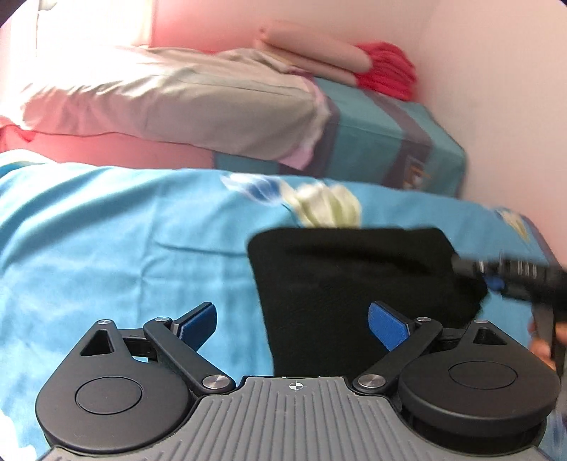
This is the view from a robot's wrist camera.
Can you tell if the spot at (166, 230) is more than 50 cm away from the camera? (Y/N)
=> N
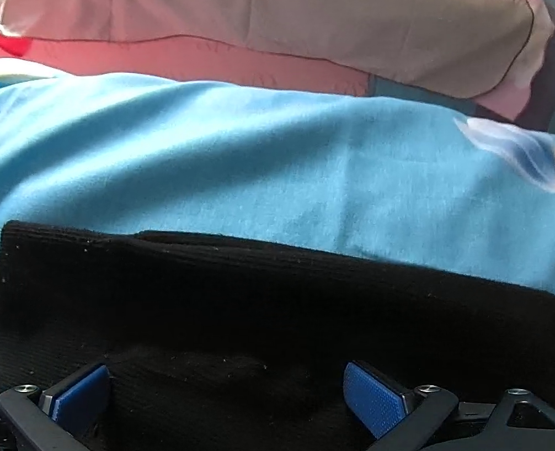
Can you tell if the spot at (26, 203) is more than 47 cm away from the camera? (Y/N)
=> N
